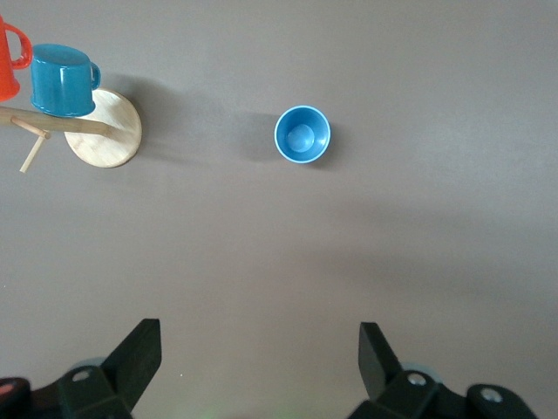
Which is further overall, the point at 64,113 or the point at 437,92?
the point at 437,92

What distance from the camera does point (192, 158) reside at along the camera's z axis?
0.58 meters

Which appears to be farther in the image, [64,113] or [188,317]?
[188,317]

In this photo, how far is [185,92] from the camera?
1.857 ft

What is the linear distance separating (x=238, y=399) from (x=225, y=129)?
519 millimetres

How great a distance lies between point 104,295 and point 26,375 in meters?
0.24

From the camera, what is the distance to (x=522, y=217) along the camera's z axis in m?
0.59

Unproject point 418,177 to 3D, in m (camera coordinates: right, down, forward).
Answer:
(0.237, -0.062, 0.583)

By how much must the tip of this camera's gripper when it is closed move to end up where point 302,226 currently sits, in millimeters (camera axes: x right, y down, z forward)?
(47, -39, 439)

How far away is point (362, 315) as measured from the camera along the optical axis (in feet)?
2.07

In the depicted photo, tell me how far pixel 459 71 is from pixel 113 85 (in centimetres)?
57.6

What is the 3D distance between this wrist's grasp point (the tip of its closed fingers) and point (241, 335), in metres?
0.51

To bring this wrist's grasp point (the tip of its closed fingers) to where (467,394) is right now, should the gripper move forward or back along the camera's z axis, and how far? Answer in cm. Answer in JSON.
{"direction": "back", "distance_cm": 6.3}

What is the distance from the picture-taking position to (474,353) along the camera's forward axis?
2.098 ft

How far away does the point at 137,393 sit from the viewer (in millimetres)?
131

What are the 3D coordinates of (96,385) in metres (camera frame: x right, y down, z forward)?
(-0.058, 0.053, 0.104)

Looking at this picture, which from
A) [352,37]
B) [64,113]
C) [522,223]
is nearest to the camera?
[64,113]

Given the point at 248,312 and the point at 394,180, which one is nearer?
the point at 394,180

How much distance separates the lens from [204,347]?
0.65m

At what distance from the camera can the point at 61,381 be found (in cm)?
10.5

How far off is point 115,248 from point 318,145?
1.344ft

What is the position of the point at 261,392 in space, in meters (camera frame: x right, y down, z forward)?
(-0.041, 0.353, 0.663)

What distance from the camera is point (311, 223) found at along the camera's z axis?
601 mm

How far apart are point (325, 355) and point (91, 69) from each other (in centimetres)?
60.9

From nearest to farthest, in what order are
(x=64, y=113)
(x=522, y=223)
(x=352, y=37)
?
(x=64, y=113) → (x=352, y=37) → (x=522, y=223)

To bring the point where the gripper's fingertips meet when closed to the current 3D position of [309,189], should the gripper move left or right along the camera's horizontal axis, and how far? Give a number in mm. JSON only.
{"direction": "right", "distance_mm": 58}

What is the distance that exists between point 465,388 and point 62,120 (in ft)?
2.72
